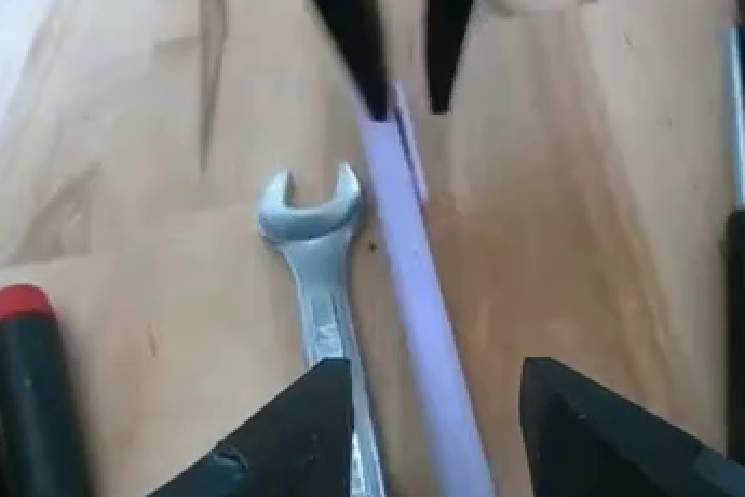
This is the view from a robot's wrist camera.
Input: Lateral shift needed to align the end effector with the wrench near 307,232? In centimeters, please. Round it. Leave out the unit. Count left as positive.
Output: 3
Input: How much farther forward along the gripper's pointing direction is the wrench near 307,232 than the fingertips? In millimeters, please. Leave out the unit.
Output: 55
